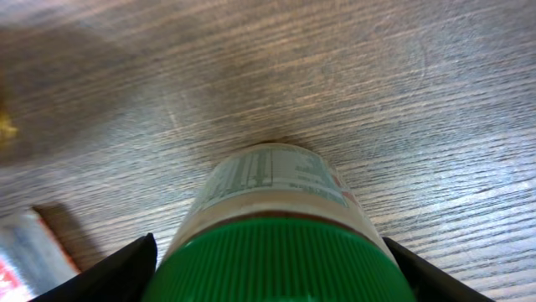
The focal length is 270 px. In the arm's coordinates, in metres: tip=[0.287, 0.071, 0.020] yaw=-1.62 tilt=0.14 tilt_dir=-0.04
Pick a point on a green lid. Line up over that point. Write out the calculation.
Green lid: at (263, 259)
Spot straight below the gripper: (265, 206)
Error right in the picture ≈ 0.000 m
Error up in the picture ≈ 0.023 m (measured in the arm's xy plane; from this camera angle, the point appears below the landing spot)
Picture right, in the arm's axes = (cos(yaw), sin(yaw)) = (cos(-1.62), sin(-1.62)) = (-0.049, -0.999)
Picture up, in the arm's axes = (-sin(yaw), cos(yaw)) = (0.999, -0.049)
Move = error right * picture right + error up * picture up = 0.000 * (-0.049, -0.999) + 0.023 * (0.999, -0.049) = (0.023, -0.001) m
Target = tip + move = (0.287, 0.071) + (0.023, -0.001) = (0.310, 0.070) m
Length of the move = sqrt(0.023^2 + (-0.001)^2) = 0.023 m
Lined up before the move (within 0.02 m)? 0.023 >= 0.02, so no
